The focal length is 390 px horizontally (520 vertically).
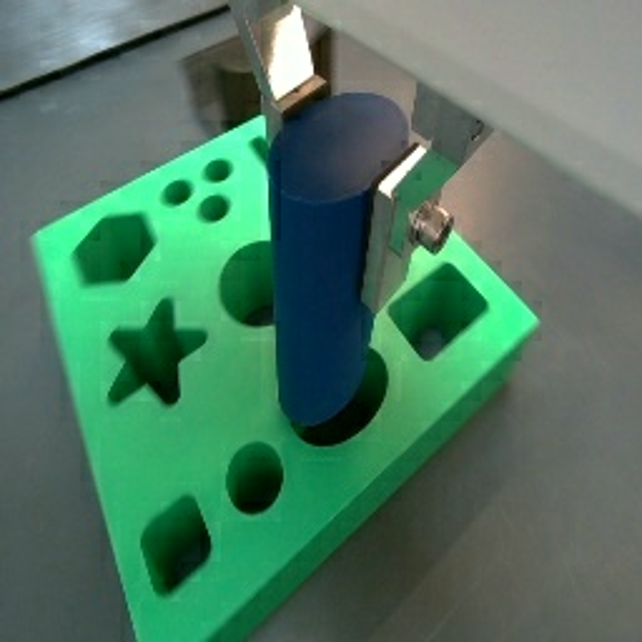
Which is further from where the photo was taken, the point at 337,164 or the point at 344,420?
the point at 344,420

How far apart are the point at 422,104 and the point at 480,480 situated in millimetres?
183

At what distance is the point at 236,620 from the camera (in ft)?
0.543

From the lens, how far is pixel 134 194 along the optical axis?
0.917ft

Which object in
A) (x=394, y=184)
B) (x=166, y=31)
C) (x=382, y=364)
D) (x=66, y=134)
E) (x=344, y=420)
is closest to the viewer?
(x=394, y=184)

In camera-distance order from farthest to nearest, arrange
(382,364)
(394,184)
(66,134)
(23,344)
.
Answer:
1. (66,134)
2. (23,344)
3. (382,364)
4. (394,184)

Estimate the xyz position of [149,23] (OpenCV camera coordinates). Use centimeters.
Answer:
(-21.2, -29.0, 50.1)

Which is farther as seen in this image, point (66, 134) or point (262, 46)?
point (66, 134)

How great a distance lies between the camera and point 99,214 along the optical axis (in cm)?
27.1

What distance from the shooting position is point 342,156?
120mm

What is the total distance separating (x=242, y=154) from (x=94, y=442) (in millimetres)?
183

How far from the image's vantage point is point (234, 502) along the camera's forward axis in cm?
18.7

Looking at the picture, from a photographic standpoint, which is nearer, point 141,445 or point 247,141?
point 141,445

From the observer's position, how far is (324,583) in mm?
207

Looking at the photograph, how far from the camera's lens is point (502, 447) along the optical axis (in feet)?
0.784

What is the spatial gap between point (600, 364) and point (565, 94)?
0.264 m

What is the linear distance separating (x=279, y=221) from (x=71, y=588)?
7.73 inches

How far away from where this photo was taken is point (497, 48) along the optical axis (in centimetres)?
6.2

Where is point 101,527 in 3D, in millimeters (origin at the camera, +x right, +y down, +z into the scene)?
(-121, 87, 222)

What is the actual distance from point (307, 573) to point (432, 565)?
68 mm

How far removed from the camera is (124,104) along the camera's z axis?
424 mm

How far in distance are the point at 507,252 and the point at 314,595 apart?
0.241 metres

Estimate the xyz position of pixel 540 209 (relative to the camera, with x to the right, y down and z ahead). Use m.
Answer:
(0.195, -0.074, 0.335)
